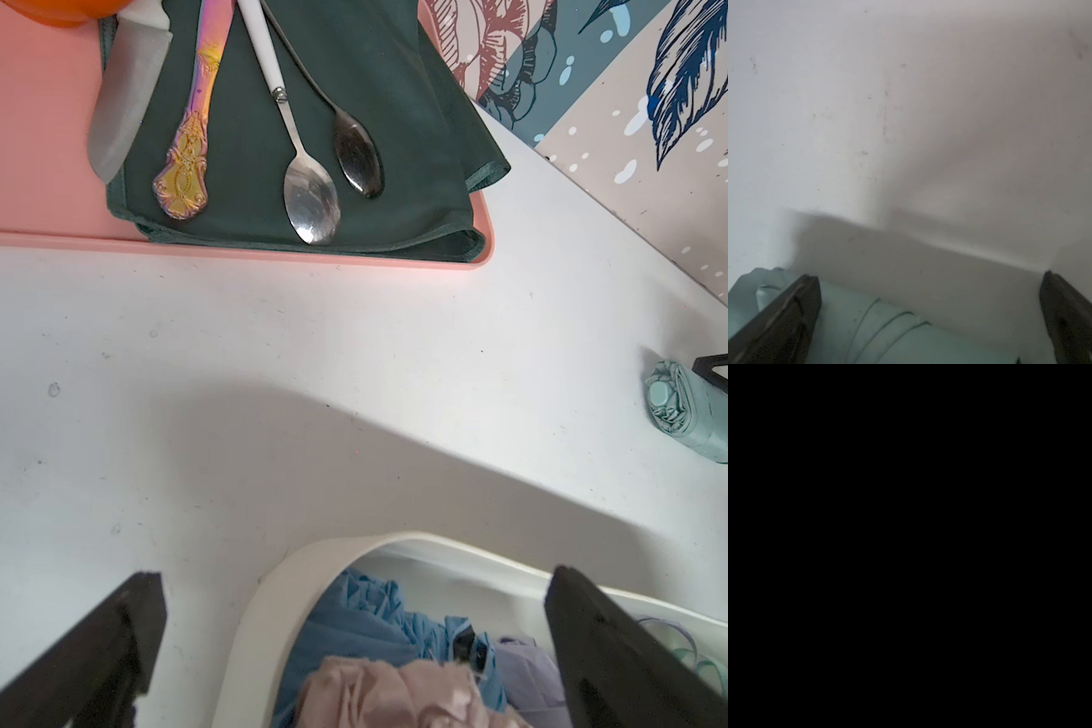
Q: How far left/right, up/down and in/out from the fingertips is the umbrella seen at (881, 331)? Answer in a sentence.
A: Move the gripper 1.8 centimetres to the left, 1.2 centimetres down and 0.9 centimetres back.
